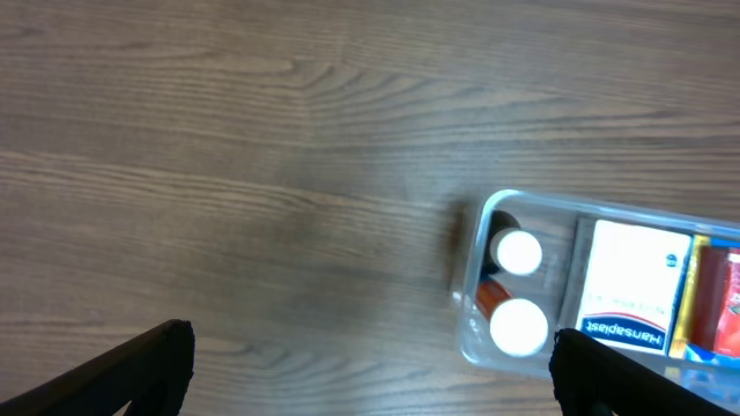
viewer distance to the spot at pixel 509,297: 24.4 cm
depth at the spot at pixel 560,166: 36.3 cm
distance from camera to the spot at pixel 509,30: 35.9 cm
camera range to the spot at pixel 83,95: 36.9 cm
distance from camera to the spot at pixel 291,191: 36.9 cm
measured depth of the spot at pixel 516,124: 36.3 cm
